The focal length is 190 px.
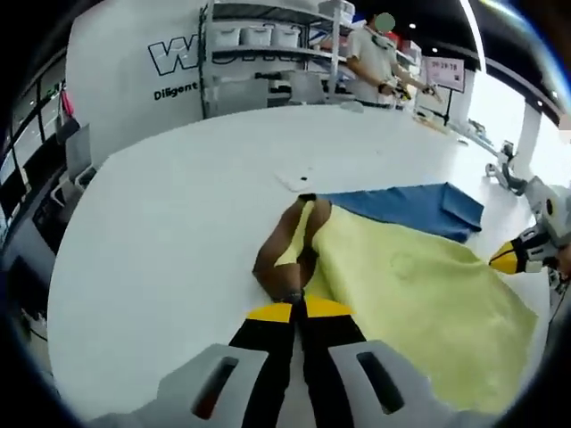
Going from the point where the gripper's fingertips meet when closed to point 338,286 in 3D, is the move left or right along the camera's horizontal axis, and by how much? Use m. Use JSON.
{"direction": "right", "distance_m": 0.036}

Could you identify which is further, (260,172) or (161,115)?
(161,115)

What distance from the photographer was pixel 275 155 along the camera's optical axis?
1.110ft

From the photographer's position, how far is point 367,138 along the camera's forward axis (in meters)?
0.450

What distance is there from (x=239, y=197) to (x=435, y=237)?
24.6 centimetres

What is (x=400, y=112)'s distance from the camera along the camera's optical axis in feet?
3.626

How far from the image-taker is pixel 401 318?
0.104m

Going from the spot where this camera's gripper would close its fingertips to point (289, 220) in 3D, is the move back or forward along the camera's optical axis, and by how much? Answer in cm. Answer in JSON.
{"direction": "forward", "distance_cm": 4.9}

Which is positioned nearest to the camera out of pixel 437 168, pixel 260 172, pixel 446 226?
pixel 446 226

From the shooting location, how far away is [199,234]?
0.189 meters

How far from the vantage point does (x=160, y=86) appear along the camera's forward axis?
1.374 metres

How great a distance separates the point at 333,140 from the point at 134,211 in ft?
1.405

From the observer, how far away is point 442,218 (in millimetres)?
202

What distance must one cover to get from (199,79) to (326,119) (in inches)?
78.61

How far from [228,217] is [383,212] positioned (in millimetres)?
185

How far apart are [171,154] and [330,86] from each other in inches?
90.35

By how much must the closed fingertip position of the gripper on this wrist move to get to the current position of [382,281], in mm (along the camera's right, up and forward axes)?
(77, -3, 7)

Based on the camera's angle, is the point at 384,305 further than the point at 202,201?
No

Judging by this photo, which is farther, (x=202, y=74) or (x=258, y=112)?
(x=202, y=74)

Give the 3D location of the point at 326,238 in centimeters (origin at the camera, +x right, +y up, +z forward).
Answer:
(3.0, -2.0, 15.1)

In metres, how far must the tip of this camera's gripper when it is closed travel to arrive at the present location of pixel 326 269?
0.032

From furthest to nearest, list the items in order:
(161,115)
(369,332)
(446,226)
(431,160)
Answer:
1. (161,115)
2. (431,160)
3. (446,226)
4. (369,332)

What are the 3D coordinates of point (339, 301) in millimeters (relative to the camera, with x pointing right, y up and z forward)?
(33, -59, 114)

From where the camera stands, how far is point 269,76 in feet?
6.742

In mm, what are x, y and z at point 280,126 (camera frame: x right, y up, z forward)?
(-26, 249, 496)

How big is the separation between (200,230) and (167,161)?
0.255 meters

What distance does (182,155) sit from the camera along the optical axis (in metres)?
0.356
